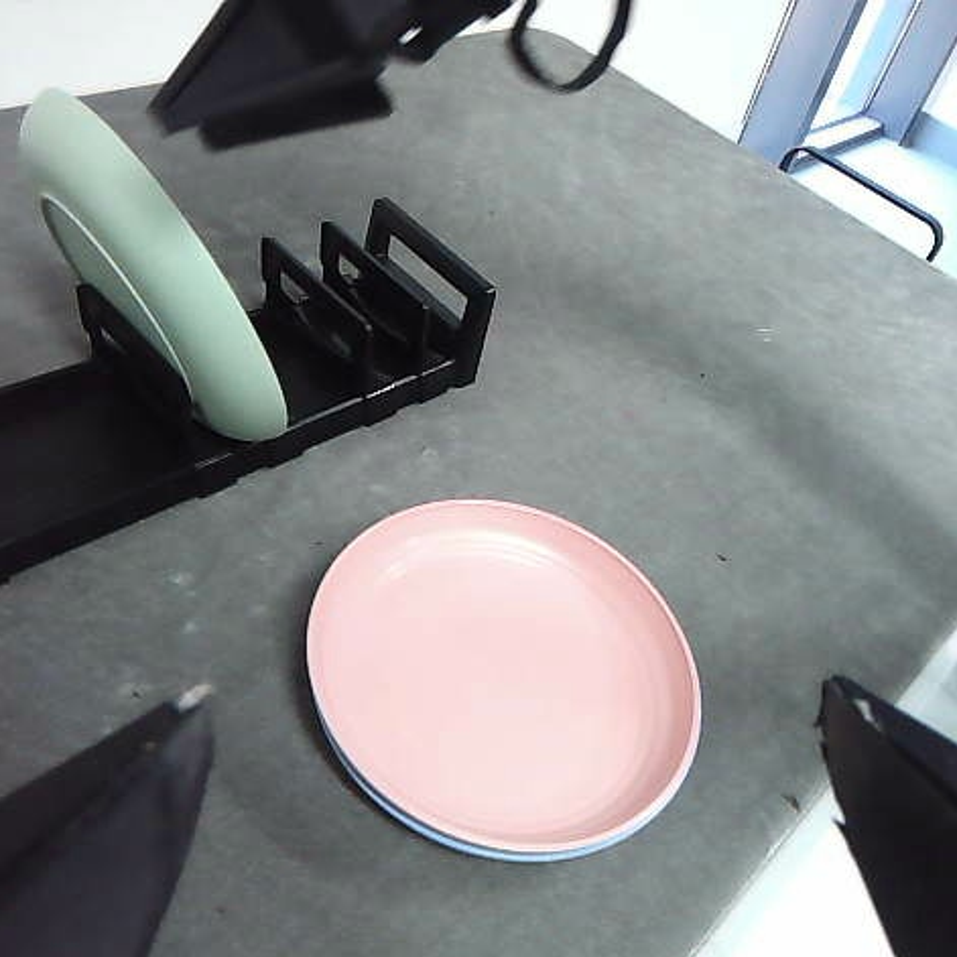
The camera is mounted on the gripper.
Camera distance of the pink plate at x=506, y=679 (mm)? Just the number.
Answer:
482
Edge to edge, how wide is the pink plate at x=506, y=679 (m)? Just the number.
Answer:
0.200
